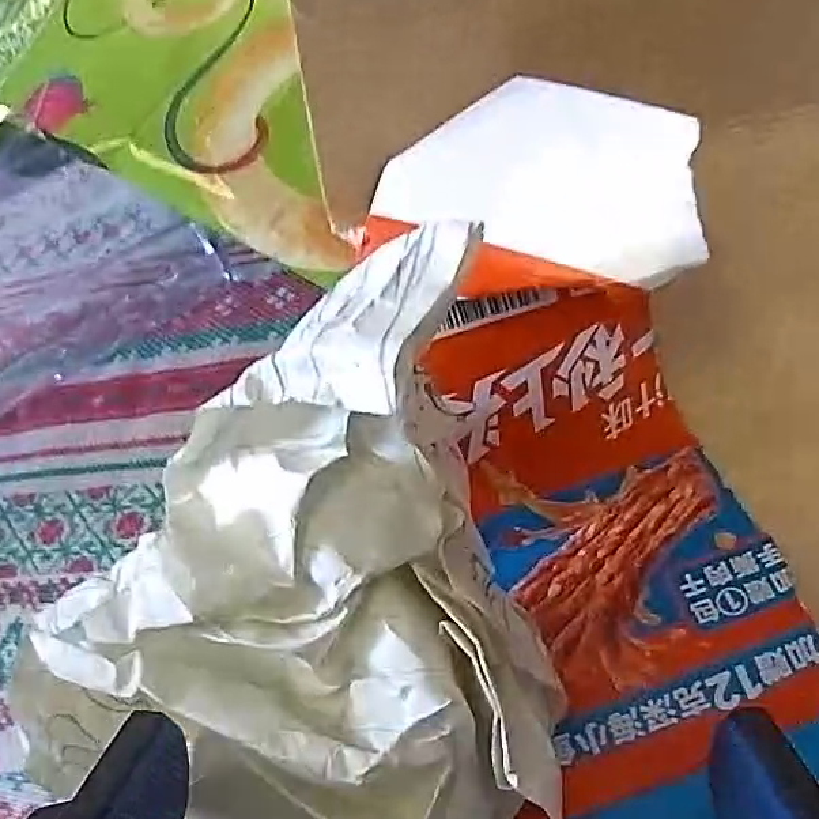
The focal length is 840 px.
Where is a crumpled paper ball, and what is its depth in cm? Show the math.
Position in the image: (309, 634)
Edge pixels: (180, 448), (553, 743)
Span in pixels = √((553 - 180)² + (743 - 448)²) = 476 px
Real span ≈ 6.3 cm
Distance = focal length × real span / span in pixels = 840 × 6.3 / 476 = 11.1 cm
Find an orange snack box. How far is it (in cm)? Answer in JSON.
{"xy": [611, 553], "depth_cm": 15.6}
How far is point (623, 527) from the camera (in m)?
0.158
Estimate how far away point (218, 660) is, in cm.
10.7
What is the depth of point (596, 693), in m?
0.141
